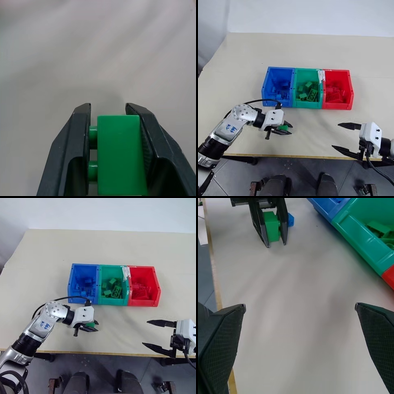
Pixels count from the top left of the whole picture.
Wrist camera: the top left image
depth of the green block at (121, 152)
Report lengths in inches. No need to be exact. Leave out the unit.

3

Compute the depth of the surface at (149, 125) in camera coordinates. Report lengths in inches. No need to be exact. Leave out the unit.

3

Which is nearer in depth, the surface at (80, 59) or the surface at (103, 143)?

surface at (103, 143)

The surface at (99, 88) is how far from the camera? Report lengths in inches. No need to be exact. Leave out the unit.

5

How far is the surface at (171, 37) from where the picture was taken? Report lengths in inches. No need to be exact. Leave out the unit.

5

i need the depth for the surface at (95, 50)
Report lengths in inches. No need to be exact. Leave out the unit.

5

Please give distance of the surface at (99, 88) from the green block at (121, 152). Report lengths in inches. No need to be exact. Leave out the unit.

2

